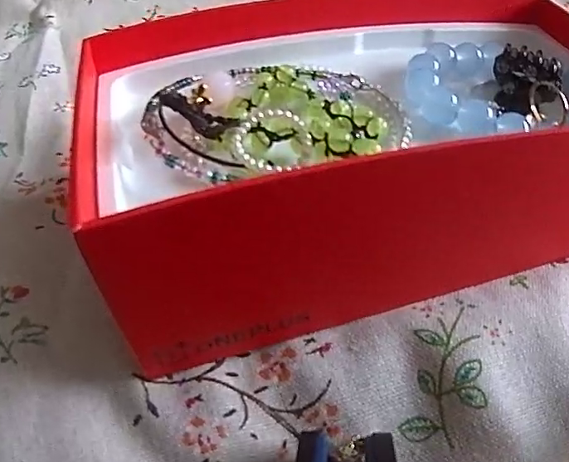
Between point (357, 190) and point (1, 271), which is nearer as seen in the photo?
point (357, 190)

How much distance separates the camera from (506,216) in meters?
0.13

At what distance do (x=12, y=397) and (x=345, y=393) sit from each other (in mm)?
93

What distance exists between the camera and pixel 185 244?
0.327 feet

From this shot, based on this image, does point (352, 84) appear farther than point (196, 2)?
No

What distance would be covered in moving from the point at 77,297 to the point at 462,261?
0.372 ft

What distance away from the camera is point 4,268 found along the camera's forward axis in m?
0.15

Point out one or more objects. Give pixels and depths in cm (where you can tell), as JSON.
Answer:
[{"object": "red box", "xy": [364, 231], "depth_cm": 11.4}, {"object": "blue bead bracelet", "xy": [447, 85]}]

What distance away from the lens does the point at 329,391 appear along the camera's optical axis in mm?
126

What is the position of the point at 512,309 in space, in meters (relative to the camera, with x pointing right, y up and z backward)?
(0.068, -0.022, -0.141)

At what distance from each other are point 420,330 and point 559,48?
0.13 m

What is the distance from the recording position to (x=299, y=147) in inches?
5.11

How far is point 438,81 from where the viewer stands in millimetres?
149

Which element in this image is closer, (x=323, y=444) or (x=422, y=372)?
(x=323, y=444)

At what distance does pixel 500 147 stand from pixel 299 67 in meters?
0.08

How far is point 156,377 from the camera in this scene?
12.9 cm

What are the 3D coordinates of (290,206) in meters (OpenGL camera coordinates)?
(0.001, 0.005, -0.101)

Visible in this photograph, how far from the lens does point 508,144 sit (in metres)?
0.11
